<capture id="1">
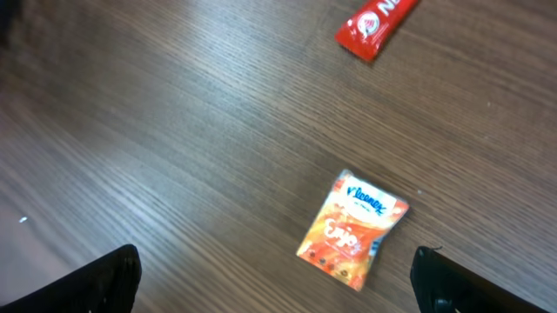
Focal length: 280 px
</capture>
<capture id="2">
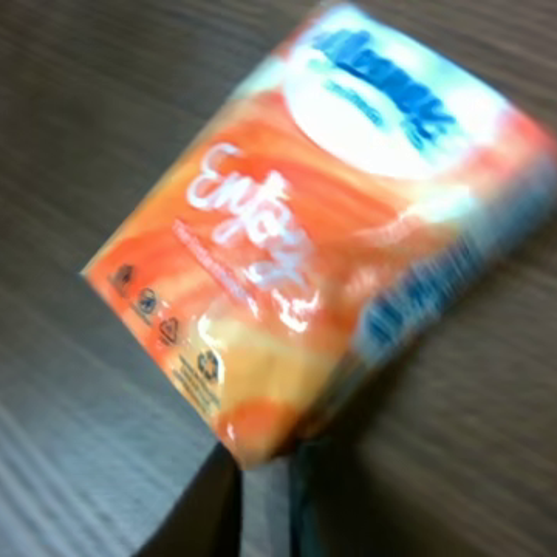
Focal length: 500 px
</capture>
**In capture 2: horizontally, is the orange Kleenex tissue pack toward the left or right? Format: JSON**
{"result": "right"}

